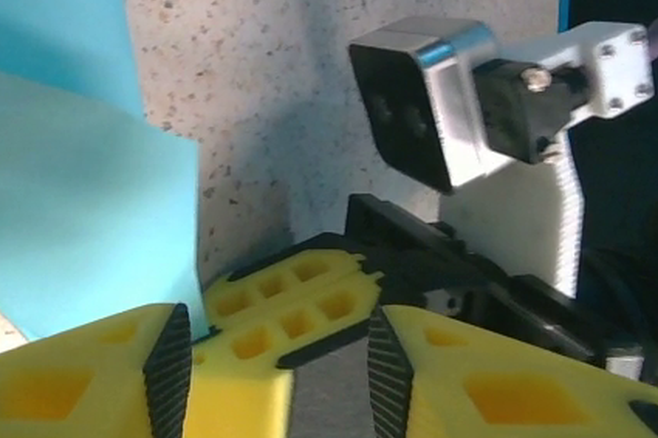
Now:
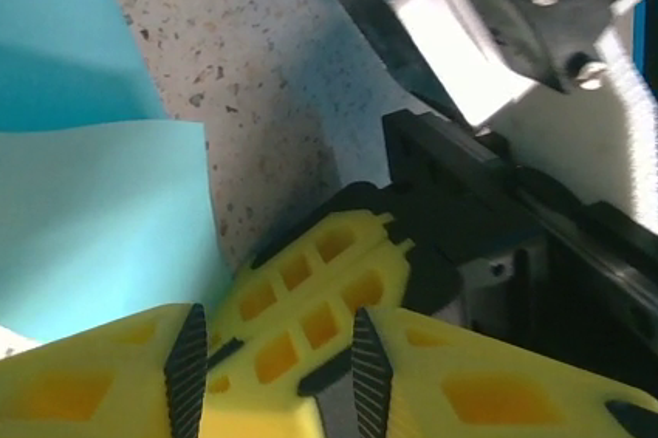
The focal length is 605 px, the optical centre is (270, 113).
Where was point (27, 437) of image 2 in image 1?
on the gripper
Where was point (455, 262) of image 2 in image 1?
moved
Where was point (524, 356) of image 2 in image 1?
on the gripper
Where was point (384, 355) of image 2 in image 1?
on the gripper
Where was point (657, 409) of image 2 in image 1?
on the gripper
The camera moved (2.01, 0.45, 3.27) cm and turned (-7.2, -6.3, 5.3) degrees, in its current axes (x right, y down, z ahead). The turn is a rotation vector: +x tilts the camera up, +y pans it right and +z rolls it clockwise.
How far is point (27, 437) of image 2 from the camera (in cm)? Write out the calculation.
Same point in image 1: it moves with the camera, so can't triangulate
Depth by eye ≈ 5.7 cm
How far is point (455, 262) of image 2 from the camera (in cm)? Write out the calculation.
Same point in image 1: it moved, so can't triangulate
Depth by eye ≈ 12.1 cm
